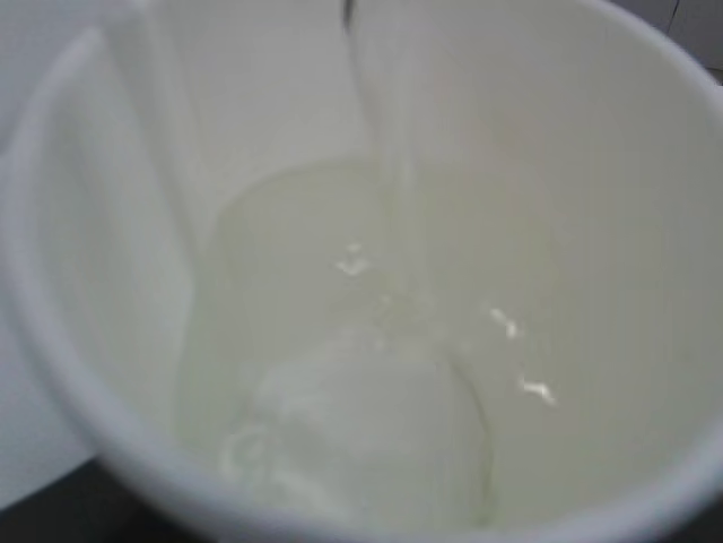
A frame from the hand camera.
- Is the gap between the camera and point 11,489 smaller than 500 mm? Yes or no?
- Yes
